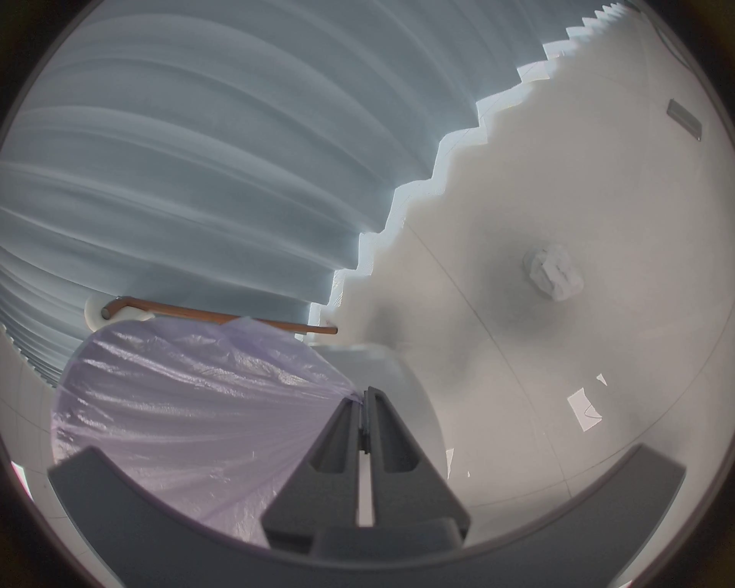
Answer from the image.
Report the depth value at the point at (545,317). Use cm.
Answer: 27.4 centimeters.
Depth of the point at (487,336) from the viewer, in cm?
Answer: 34.9 centimeters.
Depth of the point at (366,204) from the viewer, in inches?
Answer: 20.7 inches.
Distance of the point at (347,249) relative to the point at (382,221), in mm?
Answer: 141 millimeters.
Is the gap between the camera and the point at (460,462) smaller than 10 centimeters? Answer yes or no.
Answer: No.
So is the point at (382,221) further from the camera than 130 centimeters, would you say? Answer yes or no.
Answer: No.
